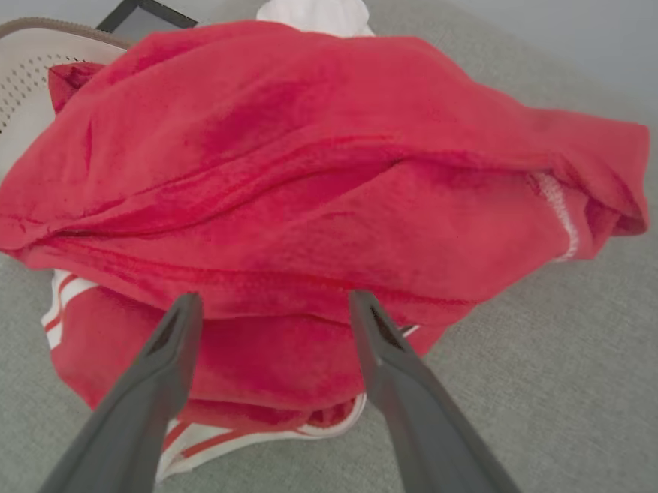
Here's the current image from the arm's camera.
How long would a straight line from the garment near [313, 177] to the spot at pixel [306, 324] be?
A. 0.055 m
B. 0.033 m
A.

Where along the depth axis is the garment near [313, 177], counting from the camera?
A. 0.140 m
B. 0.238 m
A.

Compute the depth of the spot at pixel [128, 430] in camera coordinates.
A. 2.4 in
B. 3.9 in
A.

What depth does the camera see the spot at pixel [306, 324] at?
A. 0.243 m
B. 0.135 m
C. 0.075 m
B.

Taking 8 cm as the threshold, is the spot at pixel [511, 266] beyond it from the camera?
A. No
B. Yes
B.

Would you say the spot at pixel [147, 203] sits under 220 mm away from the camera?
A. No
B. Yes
B.

